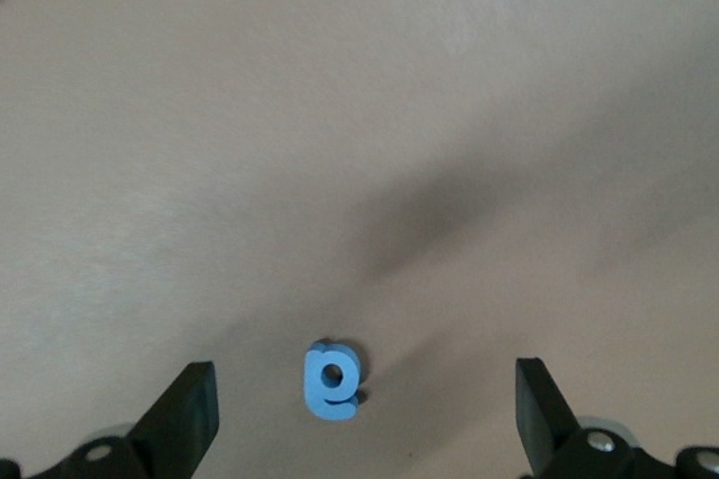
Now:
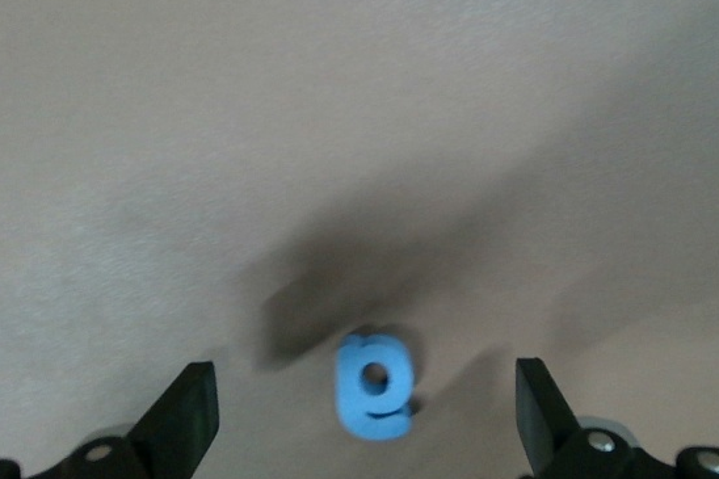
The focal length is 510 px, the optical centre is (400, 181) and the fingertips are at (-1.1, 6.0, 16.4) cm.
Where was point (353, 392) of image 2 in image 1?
[316, 384]
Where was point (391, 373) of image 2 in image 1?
[345, 372]
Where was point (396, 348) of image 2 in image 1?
[350, 355]
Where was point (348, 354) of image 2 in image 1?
[314, 356]
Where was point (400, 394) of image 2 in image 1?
[351, 387]
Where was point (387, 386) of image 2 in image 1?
[341, 381]
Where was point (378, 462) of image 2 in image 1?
[332, 436]
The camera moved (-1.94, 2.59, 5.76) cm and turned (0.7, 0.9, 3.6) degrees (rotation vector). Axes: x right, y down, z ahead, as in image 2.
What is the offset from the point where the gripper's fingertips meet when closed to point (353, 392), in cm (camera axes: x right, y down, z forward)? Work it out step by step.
Match in image 1: (316, 384)
Lens distortion: small
Without the rotation = (316, 384) rotated by (-0.7, -0.9, -3.6) degrees = (321, 397)
Disparity in x = 321 - 353 = -32 px
Pixels from centre = 321 - 400 = -79 px
Depth = (focal length * move right - pixels from centre * move ahead) / disparity = (510 * (-1.94) - (-79) * 5.76) / (-32) = (-989.4 - (-455.04)) / (-32) = -534.36 / (-32) = 16.7 cm
Right of the camera = (x - centre x) * depth / focal length = (353 - 400) * 16.7 / 510 = -1.5 cm
Down from the camera = (y - centre y) * depth / focal length = (392 - 181) * 16.7 / 510 = 6.9 cm
Offset = (right, down, depth) - fingertips = (-1.5, 6.9, 16.7) - (-1.1, 6.0, 16.4) = (-0.4, 0.9, 0.3) cm
Would the fingertips close on that exact spot? yes
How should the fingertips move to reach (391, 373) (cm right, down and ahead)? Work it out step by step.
Match in image 1: (345, 372)
Lens distortion: small
Without the rotation = (345, 372) rotated by (-0.7, -0.9, -3.6) degrees = (349, 383)
Disparity in x = 349 - 391 = -42 px
Pixels from centre = 349 - 400 = -51 px
Depth = (focal length * move right - pixels from centre * move ahead) / disparity = (510 * (-1.94) - (-51) * 5.76) / (-42) = (-989.4 - (-293.76)) / (-42) = -695.64 / (-42) = 16.6 cm
Right of the camera = (x - centre x) * depth / focal length = (391 - 400) * 16.6 / 510 = -0.3 cm
Down from the camera = (y - centre y) * depth / focal length = (373 - 181) * 16.6 / 510 = 6.2 cm
Offset = (right, down, depth) - fingertips = (-0.3, 6.2, 16.6) - (-1.1, 6.0, 16.4) = (0.8, 0.2, 0.2) cm
Would the fingertips close on that exact spot? yes
